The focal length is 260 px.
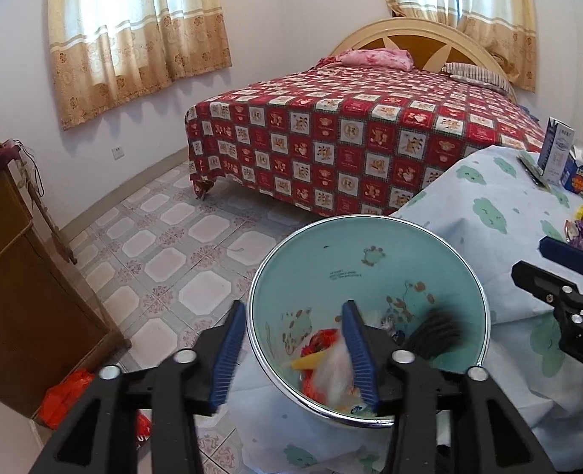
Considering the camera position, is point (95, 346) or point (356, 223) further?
point (95, 346)

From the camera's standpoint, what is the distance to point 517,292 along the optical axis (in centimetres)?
17.5

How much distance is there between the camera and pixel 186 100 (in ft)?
6.118

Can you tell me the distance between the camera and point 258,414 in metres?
0.325

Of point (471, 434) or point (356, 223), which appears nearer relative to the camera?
point (471, 434)

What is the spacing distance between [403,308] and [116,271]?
132.0cm

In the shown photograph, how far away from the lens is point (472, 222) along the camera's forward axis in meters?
0.255

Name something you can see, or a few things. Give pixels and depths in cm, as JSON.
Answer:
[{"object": "teal enamel basin", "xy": [378, 256], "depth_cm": 31.8}]

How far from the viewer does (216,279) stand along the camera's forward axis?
41.14 inches

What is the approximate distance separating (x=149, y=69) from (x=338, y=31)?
1926mm

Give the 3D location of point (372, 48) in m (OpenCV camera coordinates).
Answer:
(0.802, -1.893, 2.051)

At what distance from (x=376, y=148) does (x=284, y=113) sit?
35.2 centimetres

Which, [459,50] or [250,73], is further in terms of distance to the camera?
[250,73]

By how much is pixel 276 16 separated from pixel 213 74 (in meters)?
1.124

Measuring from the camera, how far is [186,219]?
1395 millimetres

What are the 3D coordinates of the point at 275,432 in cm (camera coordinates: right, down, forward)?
(-2.3, 28.5, 30.7)

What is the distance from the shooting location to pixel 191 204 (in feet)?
4.947

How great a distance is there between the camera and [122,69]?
125.4 cm
